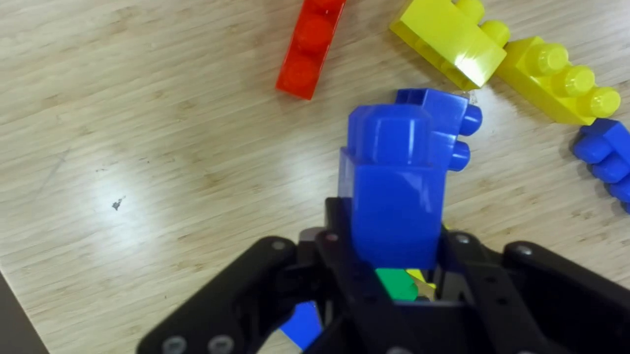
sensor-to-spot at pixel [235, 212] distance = 34.8 cm
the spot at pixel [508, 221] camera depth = 38.7 cm
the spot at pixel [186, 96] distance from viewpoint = 32.0 cm
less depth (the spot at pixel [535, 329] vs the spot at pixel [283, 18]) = the spot at pixel [535, 329]
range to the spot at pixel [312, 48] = 27.3 cm
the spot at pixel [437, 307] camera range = 9.6 cm
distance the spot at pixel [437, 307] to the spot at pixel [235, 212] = 27.5 cm
